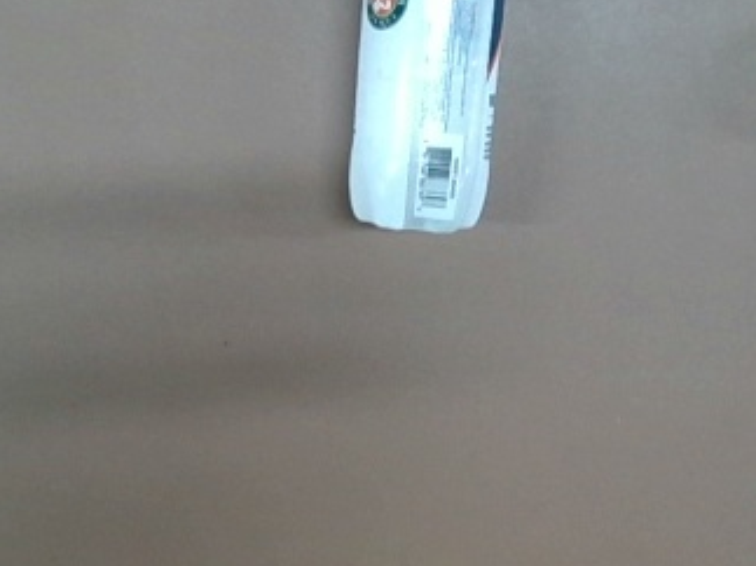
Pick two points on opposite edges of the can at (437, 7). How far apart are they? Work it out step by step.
Physical span ≈ 7.0 cm
Endpoints: (361, 1), (501, 13)
Span in pixels = √((501 − 361)² + (13 − 1)²) = 141 px
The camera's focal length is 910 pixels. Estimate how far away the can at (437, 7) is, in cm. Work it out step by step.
Distance = focal length × physical span ÷ span in pixels = 910 × 7.0 ÷ 141 = 45.2 cm
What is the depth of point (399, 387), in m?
0.57
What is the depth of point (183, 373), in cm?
56.5
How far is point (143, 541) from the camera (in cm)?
59.7
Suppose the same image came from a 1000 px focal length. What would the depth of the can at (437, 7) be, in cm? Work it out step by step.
Distance = focal length × physical span ÷ span in pixels = 1000 × 7.0 ÷ 141 = 49.6 cm
